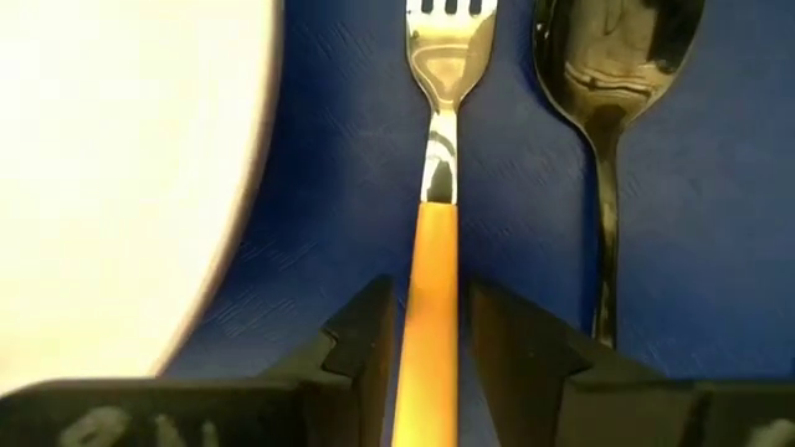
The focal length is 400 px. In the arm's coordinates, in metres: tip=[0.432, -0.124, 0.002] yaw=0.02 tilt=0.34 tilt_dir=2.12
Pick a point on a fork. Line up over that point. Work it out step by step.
Fork: at (430, 236)
Going straight down, the gripper lands at: (436, 293)
Offset right in the picture ≈ -0.002 m
Offset up in the picture ≈ 0.015 m
Picture right, in the arm's axes = (cos(yaw), sin(yaw)) = (cos(0.02), sin(0.02)) = (1.000, 0.020)
Picture up, in the arm's axes = (-sin(yaw), cos(yaw)) = (-0.020, 1.000)
Move = offset right · picture right + offset up · picture up = -0.002 · (1.000, 0.020) + 0.015 · (-0.020, 1.000) = (-0.002, 0.015) m
Goal = tip + move = (0.432, -0.124) + (-0.002, 0.015) = (0.430, -0.109) m
Length of the move = √((-0.002)² + 0.015²) = 0.015 m
Lined up to begin with (within 0.02 m)? 0.015 < 0.02, so yes
